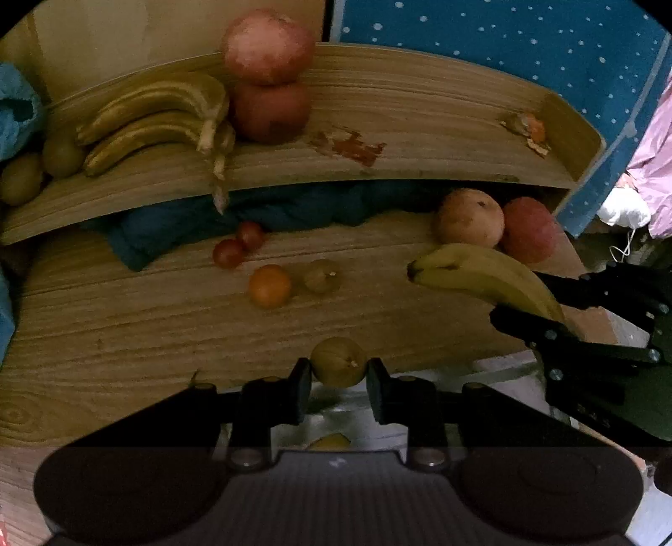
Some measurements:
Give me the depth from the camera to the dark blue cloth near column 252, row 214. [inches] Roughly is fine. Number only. 10
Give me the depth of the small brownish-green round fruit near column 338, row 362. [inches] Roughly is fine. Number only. 6
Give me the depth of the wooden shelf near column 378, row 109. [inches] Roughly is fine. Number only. 11
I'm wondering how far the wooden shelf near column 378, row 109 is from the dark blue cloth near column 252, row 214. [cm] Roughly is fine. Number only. 17
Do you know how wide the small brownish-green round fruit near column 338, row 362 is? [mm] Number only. 28
